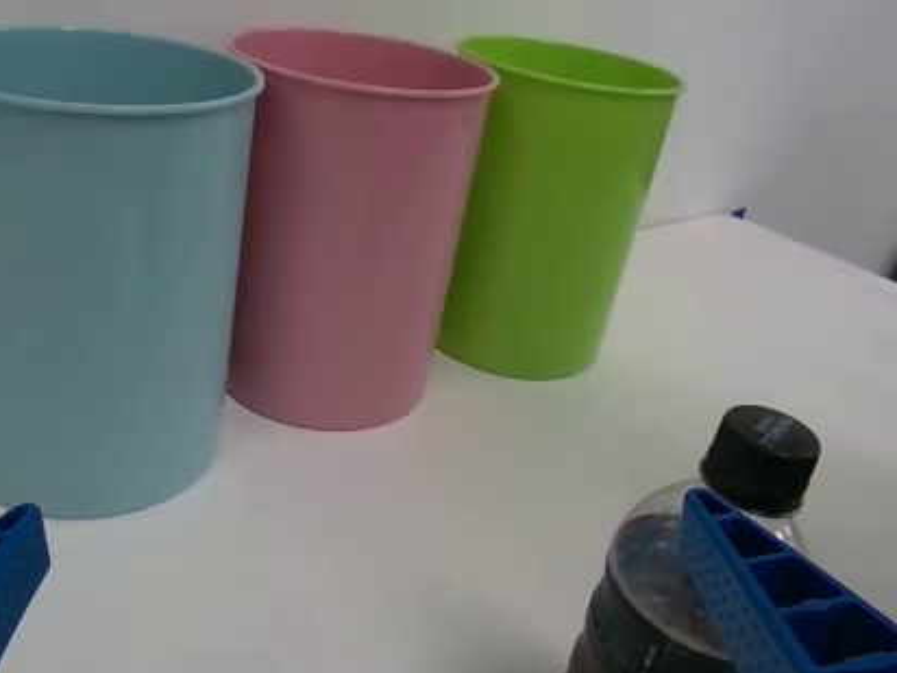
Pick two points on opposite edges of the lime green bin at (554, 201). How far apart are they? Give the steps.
Real size ~ 26.0 cm
Opposite edges: (529, 380), (574, 46)
Apparent size = sqrt((574 - 529)**2 + (380 - 46)**2) = 337 px
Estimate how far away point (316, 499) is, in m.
0.48
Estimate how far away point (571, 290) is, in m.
0.60
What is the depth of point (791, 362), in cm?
72.1
